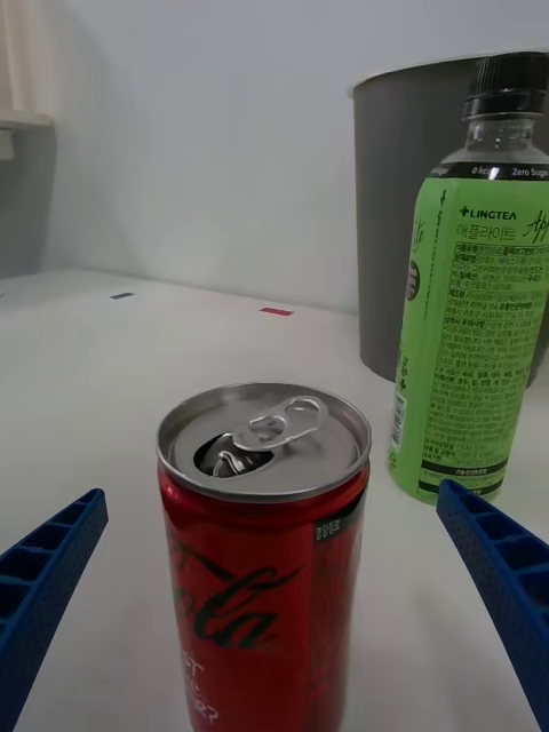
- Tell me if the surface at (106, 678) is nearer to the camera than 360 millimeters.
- Yes.
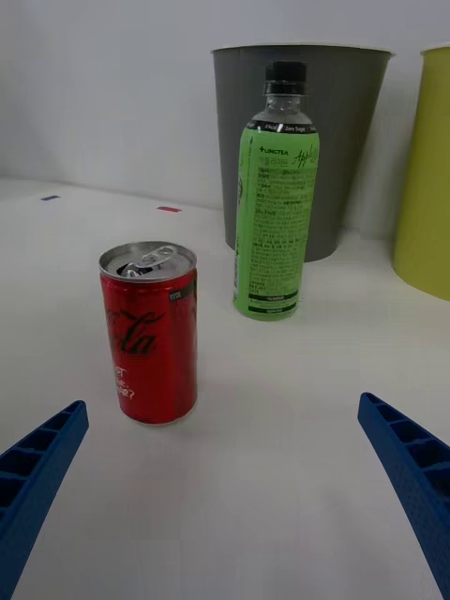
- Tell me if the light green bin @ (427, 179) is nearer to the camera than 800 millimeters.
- Yes.
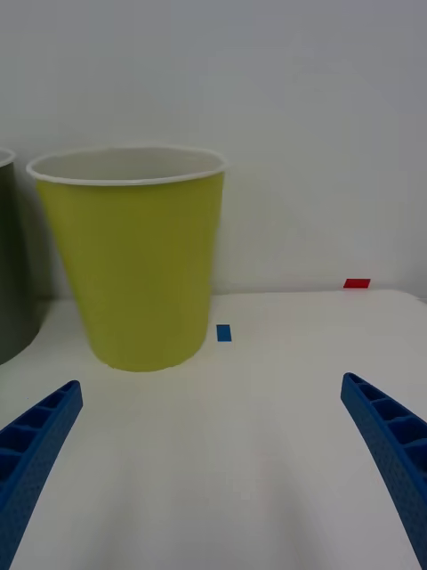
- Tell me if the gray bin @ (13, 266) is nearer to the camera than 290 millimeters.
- No.
